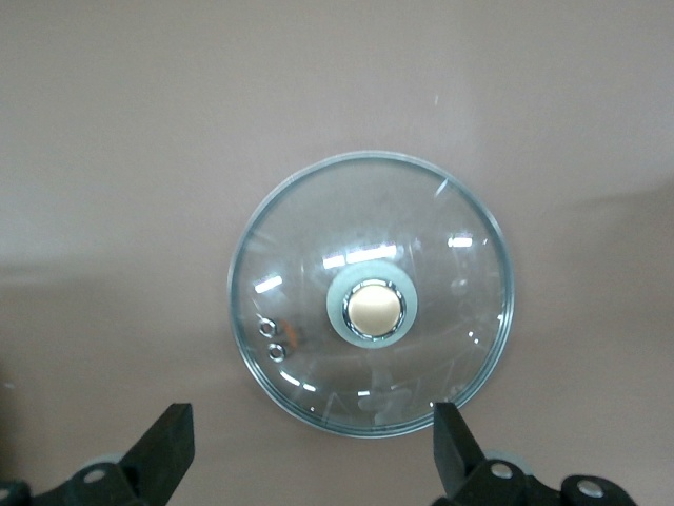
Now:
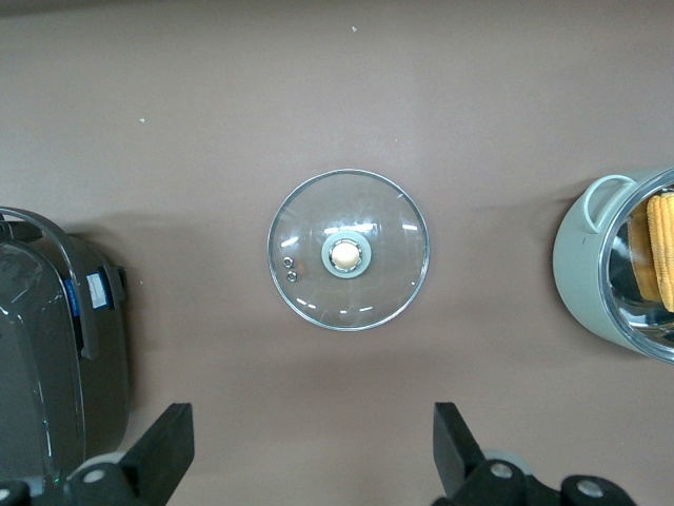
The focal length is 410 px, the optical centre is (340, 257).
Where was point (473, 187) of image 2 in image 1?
[575, 166]
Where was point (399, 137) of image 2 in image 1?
[441, 92]
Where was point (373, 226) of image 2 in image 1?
[415, 248]
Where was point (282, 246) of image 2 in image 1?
[255, 299]
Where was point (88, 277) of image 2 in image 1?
out of view
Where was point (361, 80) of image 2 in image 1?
[367, 2]
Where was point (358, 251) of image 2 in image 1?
[397, 298]
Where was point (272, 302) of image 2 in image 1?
[246, 398]
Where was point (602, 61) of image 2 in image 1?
out of view
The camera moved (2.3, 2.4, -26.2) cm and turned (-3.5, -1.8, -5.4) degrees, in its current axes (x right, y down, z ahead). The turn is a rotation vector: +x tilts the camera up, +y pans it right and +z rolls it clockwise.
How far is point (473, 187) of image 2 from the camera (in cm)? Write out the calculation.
Match in image 1: (575, 166)
Lens distortion: small
Corrected for the turn = (575, 166) rotated by (3.5, 1.8, 5.4) degrees = (605, 161)
Shift in x = 605 - 473 = 132 px
Pixels from centre = 605 - 340 = 265 px
Depth = (focal length * move right - pixels from centre * move ahead) / shift = (410 * 2.3 - 265 * (-26.2)) / 132 = (943 - (-6943)) / 132 = 7886 / 132 = 59.7 cm
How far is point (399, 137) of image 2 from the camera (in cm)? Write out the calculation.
Match in image 1: (441, 92)
Lens distortion: small
Corrected for the turn = (441, 92) rotated by (3.5, 1.8, 5.4) degrees = (475, 72)
Shift in x = 475 - 399 = 76 px
Pixels from centre = 475 - 340 = 135 px
Depth = (focal length * move right - pixels from centre * move ahead) / shift = (410 * 2.3 - 135 * (-26.2)) / 76 = (943 - (-3537)) / 76 = 4480 / 76 = 58.9 cm
